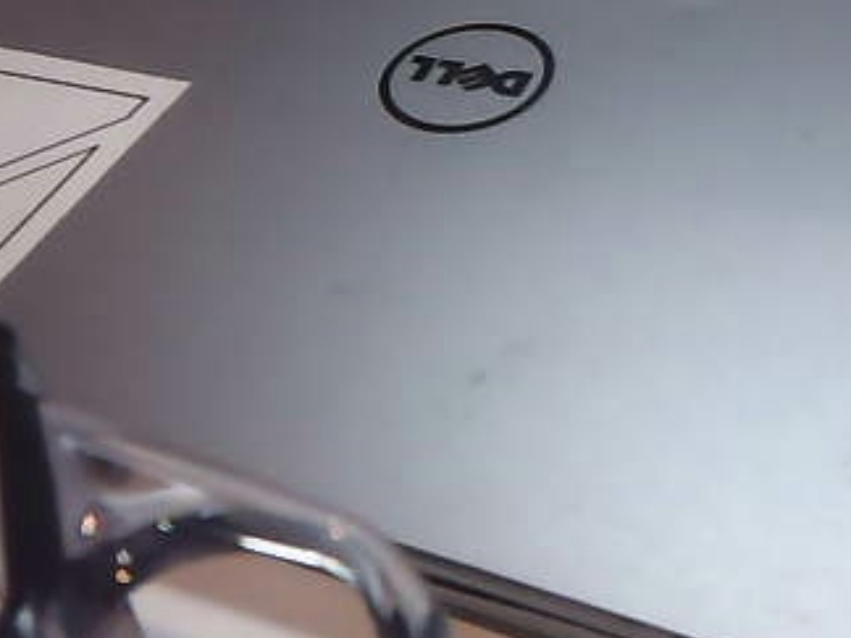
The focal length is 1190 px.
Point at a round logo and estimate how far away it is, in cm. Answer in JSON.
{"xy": [466, 77], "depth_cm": 27.1}
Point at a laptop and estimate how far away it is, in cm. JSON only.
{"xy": [741, 245], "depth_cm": 22.2}
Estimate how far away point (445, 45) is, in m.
0.280
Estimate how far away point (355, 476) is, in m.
0.198
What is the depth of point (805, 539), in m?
0.179
